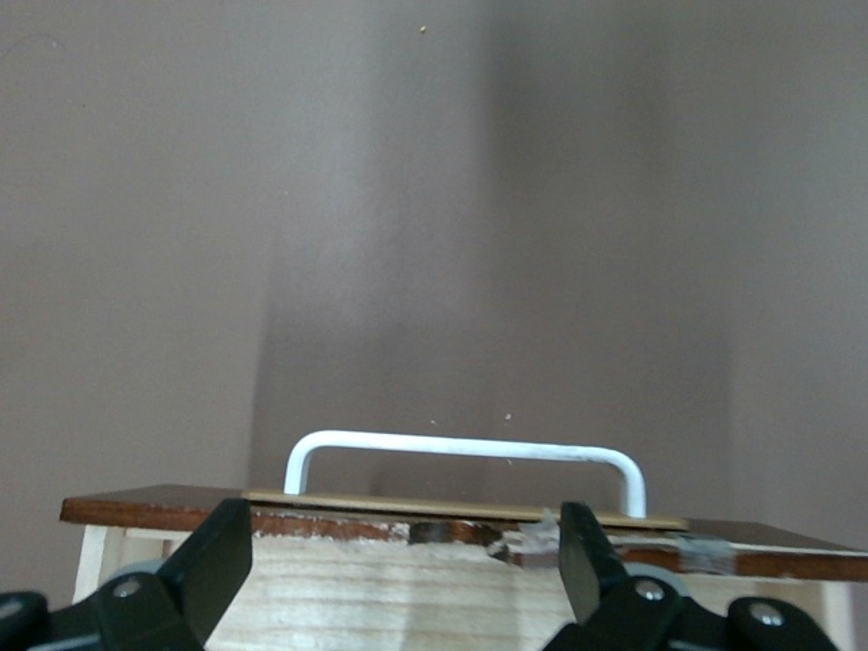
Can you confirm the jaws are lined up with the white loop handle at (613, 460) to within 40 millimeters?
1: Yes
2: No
2
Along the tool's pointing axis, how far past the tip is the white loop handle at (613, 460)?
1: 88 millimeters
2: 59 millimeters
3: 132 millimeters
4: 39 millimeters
1
